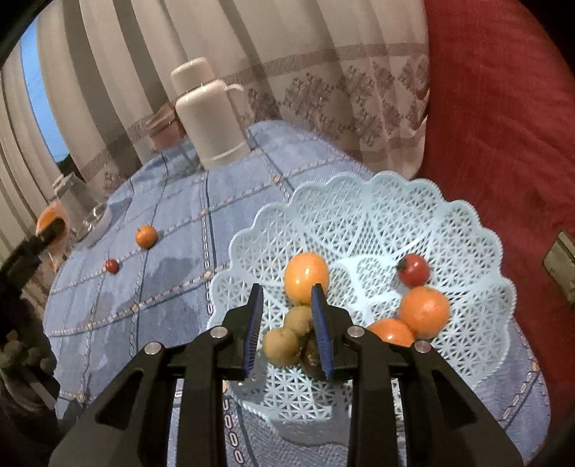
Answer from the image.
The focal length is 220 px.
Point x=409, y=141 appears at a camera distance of 30.6 in.
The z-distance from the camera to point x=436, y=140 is 29.7 in.
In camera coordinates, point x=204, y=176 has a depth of 17.1 in.
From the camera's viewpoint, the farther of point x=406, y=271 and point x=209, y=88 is point x=209, y=88.
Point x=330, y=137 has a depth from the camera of 29.6 in.
